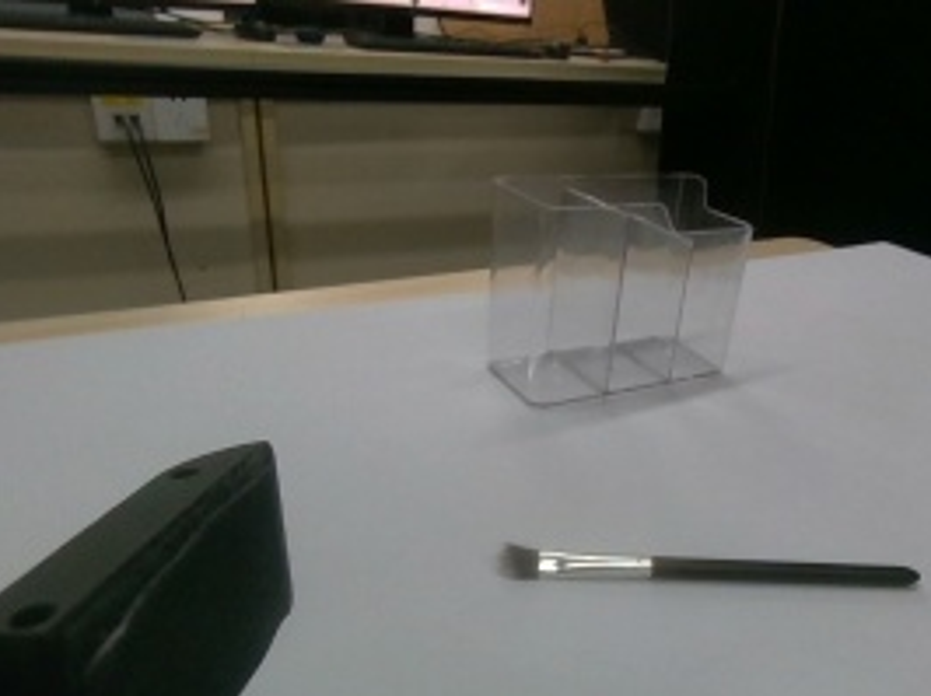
Find the distance between the organizer at 621,257 and the brush at 526,564. Round it. Reply in plain English. Answer: Estimated: 16 centimetres.
Checking: how far is the brush at 526,564 from my camera right now? Round it. Reply in plain English. Answer: I'd estimate 28 centimetres.
check: width of the organizer at 621,257 < 20 centimetres? Answer: yes
